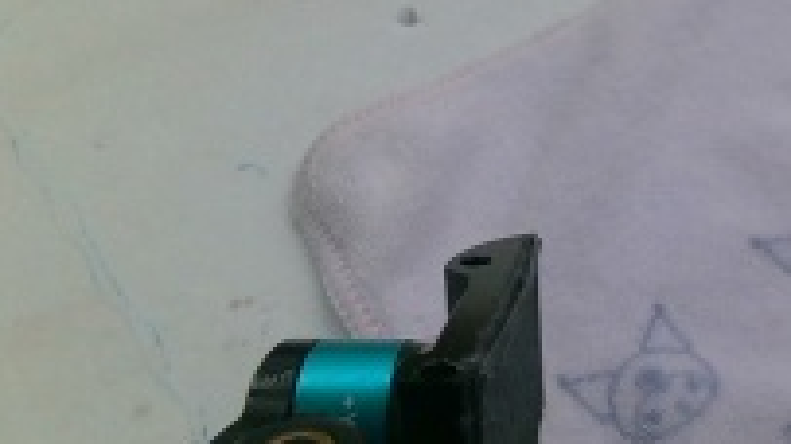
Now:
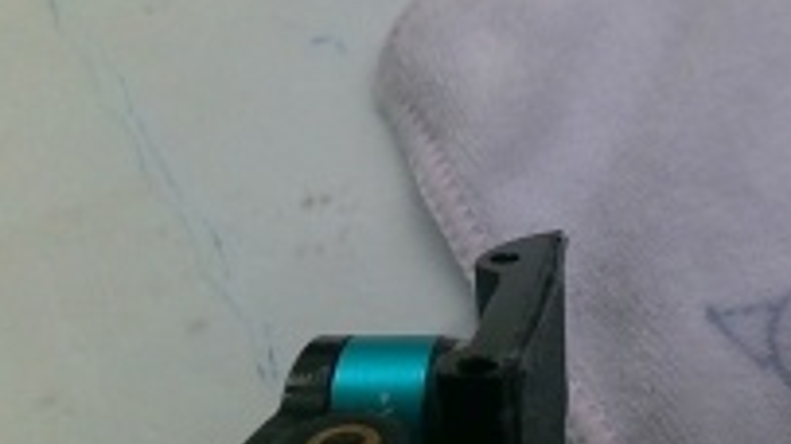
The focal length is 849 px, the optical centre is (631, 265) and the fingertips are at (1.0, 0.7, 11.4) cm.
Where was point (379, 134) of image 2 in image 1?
[294, 245]
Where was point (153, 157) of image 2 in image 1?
[103, 271]
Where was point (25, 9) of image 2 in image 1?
out of view
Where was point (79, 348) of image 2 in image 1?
[42, 433]
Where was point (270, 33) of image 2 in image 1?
[202, 162]
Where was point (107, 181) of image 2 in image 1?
[64, 292]
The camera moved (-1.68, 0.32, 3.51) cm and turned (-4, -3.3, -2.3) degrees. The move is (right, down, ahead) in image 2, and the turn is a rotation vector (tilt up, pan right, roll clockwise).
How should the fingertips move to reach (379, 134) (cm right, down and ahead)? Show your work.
Match in image 1: (294, 245)
Lens distortion: small
Corrected for the turn = (294, 245) rotated by (4, 3.3, 2.3) degrees = (350, 174)
Shift in y = 174 - 134 = 40 px
Pixels from centre = 174 - 265 = -91 px
Depth = (focal length * move down - pixels from centre * move ahead) / shift = (849 * 0.32 - (-91) * 3.51) / 40 = (271.68 - (-319.41)) / 40 = 591.09 / 40 = 14.8 cm
Right of the camera = (x - centre x) * depth / focal length = (379 - 631) * 14.8 / 849 = -4.4 cm
Down from the camera = (y - centre y) * depth / focal length = (134 - 265) * 14.8 / 849 = -2.3 cm
Offset = (right, down, depth) - fingertips = (-4.4, -2.3, 14.8) - (1.0, 0.7, 11.4) = (-5.4, -3.0, 3.4) cm
Would the fingertips close on that exact spot? no
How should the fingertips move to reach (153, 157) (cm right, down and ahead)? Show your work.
Match in image 1: (103, 271)
Lens distortion: small
Corrected for the turn = (103, 271) rotated by (4, 3.3, 2.3) degrees = (169, 193)
Shift in y = 193 - 157 = 36 px
Pixels from centre = 193 - 265 = -72 px
Depth = (focal length * move down - pixels from centre * move ahead) / shift = (849 * 0.32 - (-72) * 3.51) / 36 = (271.68 - (-252.72)) / 36 = 524.4 / 36 = 14.6 cm
Right of the camera = (x - centre x) * depth / focal length = (153 - 631) * 14.6 / 849 = -8.2 cm
Down from the camera = (y - centre y) * depth / focal length = (157 - 265) * 14.6 / 849 = -1.9 cm
Offset = (right, down, depth) - fingertips = (-8.2, -1.9, 14.6) - (1.0, 0.7, 11.4) = (-9.2, -2.6, 3.2) cm
Would the fingertips close on that exact spot? no
